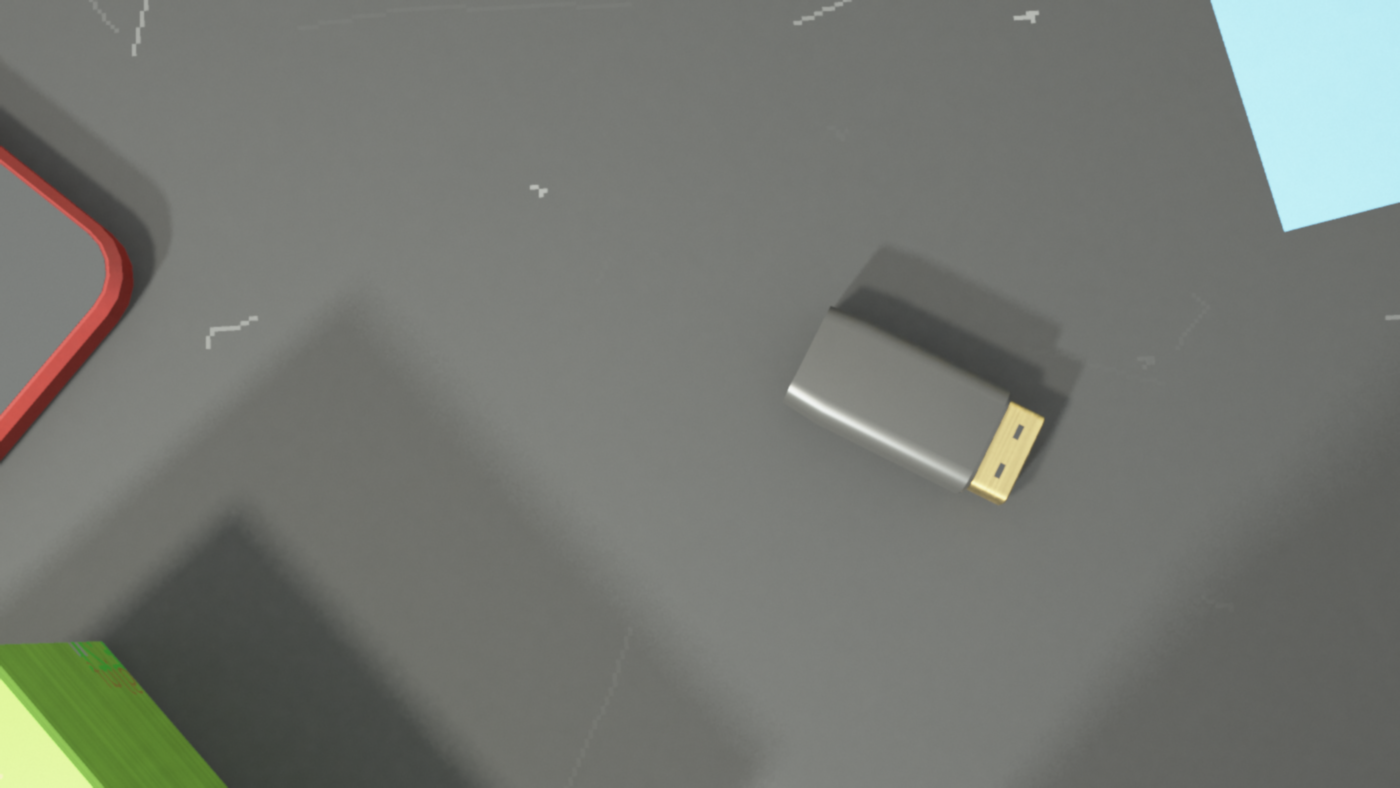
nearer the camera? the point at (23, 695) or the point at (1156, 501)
the point at (23, 695)
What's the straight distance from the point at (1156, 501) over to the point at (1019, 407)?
roughly 2.8 cm
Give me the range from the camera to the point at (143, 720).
roughly 23.9 cm
